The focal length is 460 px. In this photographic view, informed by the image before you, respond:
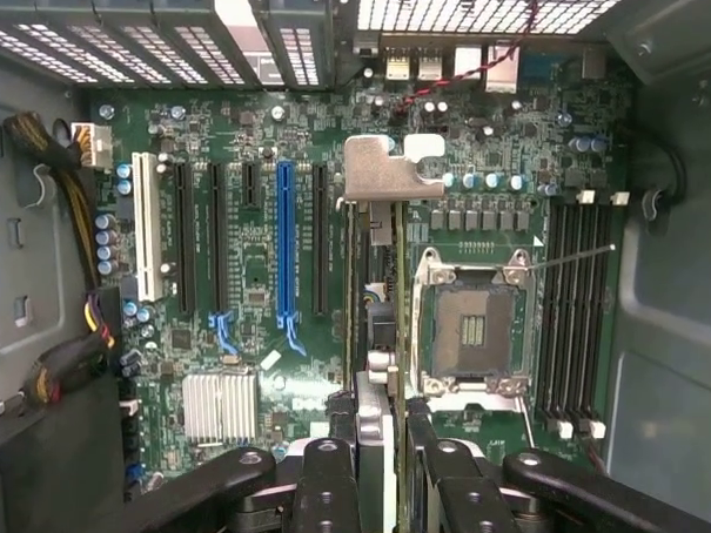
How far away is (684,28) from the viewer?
0.184 metres

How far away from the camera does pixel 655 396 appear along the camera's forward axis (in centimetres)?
25.7

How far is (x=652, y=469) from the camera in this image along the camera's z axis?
0.257 m

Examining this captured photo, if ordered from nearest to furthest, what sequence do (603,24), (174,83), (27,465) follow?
(27,465)
(603,24)
(174,83)

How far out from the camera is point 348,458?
0.101 meters

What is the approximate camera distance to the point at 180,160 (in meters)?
0.273

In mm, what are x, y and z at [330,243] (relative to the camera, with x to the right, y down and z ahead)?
(-15, -14, 281)

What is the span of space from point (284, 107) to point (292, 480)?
0.225m

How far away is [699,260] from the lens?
230 millimetres

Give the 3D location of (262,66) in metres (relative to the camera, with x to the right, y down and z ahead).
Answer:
(-0.046, -0.098, 0.227)

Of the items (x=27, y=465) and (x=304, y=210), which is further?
(x=304, y=210)

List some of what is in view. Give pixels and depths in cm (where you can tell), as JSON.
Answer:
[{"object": "gpu", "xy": [371, 294]}, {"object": "CPU socket", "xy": [474, 328], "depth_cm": 29.0}]

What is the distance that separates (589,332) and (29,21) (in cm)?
32.4

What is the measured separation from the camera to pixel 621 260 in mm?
290

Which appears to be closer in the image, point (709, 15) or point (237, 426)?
point (709, 15)

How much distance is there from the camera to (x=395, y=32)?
234mm

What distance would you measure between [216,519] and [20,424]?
0.160 metres

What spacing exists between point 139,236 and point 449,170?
0.186 metres
